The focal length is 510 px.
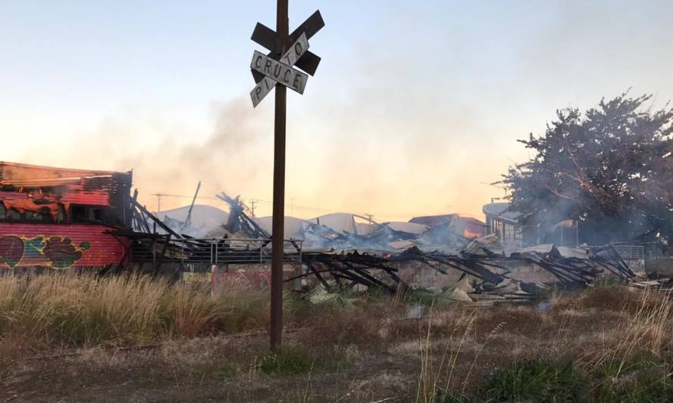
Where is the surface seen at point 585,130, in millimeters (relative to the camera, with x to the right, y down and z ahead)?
(14034, -4004, 28688)

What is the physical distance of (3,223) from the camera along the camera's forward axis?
14.6 meters

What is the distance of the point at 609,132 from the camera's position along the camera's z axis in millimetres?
28297

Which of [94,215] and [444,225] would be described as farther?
[444,225]

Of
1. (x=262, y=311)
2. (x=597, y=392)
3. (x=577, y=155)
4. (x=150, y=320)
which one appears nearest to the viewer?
(x=597, y=392)

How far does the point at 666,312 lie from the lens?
697 cm

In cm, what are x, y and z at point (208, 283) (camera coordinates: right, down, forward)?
(-245, 157, 972)

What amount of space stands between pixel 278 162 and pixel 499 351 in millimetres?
4145

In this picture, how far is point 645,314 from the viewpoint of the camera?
32.7 feet

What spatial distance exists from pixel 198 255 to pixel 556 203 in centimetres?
2221

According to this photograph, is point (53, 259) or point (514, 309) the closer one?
point (514, 309)

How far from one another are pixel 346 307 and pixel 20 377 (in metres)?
6.66

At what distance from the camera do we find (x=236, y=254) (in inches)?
572

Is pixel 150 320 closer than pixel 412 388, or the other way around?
pixel 412 388

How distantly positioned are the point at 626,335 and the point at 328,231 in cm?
2865

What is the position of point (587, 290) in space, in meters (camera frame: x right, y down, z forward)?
(7.25, 2.57, 14.70)

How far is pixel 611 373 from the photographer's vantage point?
5145mm

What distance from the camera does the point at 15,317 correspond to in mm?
7191

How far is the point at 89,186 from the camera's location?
16391 mm

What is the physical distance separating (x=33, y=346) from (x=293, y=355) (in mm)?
3630

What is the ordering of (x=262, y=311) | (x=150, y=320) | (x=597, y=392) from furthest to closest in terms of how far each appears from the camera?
(x=262, y=311), (x=150, y=320), (x=597, y=392)

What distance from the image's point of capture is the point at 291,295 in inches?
466

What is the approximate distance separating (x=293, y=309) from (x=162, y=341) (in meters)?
3.45
